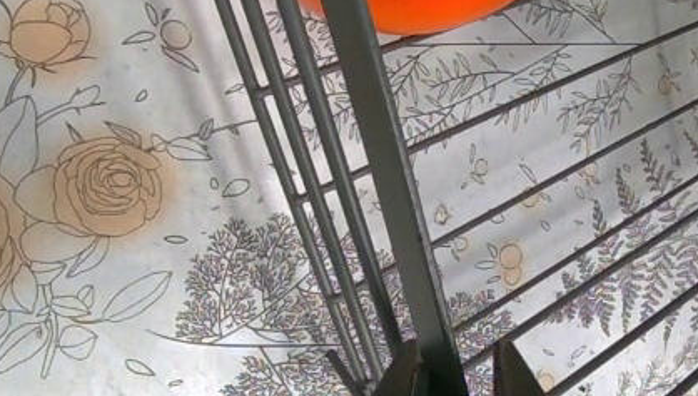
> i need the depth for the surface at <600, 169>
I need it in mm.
286
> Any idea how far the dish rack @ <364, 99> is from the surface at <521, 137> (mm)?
174
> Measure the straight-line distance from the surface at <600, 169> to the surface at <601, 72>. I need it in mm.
39
